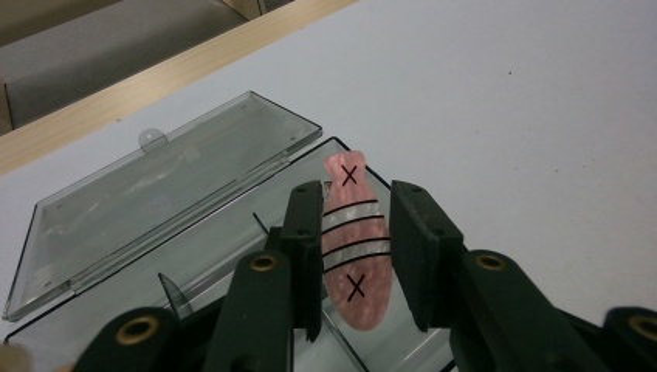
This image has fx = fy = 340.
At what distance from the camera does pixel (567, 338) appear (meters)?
About 0.051 m

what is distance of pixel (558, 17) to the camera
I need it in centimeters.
About 32.4 cm

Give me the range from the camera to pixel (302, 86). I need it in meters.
About 0.298 m

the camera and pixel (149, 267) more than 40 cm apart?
No

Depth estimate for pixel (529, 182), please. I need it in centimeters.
About 21.6 cm

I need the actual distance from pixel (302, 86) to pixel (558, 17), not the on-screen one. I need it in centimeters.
About 25.9 cm

